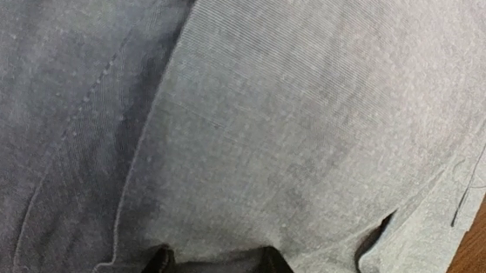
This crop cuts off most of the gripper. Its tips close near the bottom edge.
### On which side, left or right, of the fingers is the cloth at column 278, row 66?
right

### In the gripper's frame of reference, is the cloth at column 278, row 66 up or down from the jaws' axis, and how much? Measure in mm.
64 mm up

